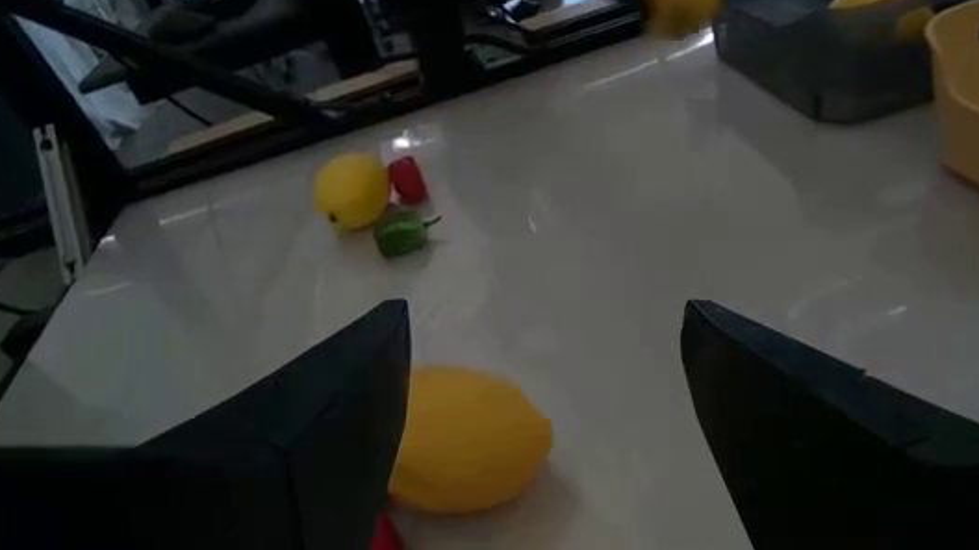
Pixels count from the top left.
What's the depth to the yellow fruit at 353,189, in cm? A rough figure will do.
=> 42 cm
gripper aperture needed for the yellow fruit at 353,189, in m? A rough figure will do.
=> 0.05 m
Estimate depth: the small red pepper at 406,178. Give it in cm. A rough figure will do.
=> 44 cm
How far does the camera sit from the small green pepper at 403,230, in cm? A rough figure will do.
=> 39 cm
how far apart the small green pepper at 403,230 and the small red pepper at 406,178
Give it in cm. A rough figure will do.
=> 7 cm
